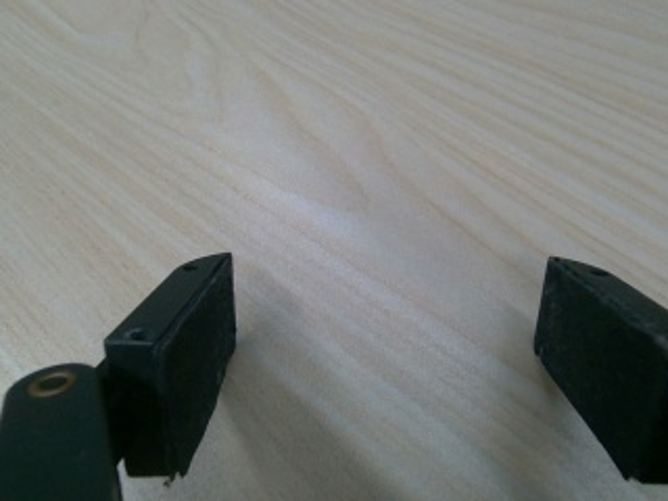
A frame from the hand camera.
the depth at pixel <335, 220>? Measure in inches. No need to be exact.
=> 5 in
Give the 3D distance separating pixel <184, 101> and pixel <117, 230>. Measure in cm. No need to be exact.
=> 5 cm
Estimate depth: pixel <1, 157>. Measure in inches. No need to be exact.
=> 5 in
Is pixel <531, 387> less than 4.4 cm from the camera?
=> no
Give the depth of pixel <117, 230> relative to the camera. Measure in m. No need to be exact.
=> 0.12 m
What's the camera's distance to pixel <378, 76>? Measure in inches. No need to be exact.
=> 6 in
